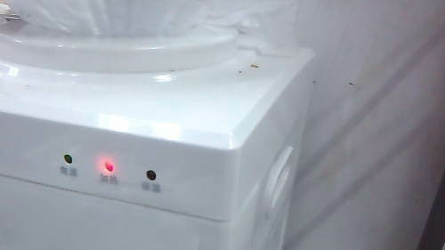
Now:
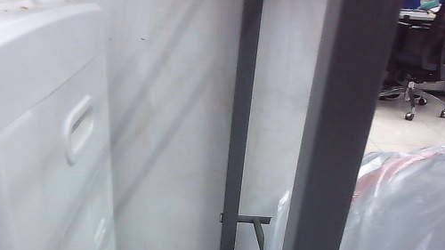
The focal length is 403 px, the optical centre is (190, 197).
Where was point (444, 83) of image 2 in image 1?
out of view
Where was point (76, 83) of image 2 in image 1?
[286, 138]
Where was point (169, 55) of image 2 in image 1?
[378, 102]
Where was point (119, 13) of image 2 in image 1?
[330, 56]
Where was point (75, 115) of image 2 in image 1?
[279, 169]
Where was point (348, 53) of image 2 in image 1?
out of view
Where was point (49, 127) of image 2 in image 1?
[263, 191]
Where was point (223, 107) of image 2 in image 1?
[434, 163]
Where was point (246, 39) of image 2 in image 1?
out of view
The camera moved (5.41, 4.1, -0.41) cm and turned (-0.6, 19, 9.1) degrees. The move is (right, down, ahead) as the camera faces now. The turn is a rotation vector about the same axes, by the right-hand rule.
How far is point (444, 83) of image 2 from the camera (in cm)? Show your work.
In image 1: out of view, so can't triangulate
Depth by eye ≈ 356.8 cm
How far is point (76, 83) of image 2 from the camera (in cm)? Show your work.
In image 1: (286, 138)
Lens distortion: small
Corrected for the turn = (286, 138) rotated by (0.6, -19, -9.1) degrees = (140, 131)
Disparity in x = 140 - 76 = 64 px
Pixels from centre = 140 - 190 = -50 px
Depth = (focal length · move right - pixels from centre · move ahead) / disparity = (403 · 5.41 - (-50) · (-0.41)) / 64 = (2180.23 - 20.5) / 64 = 2159.73 / 64 = 33.7 cm
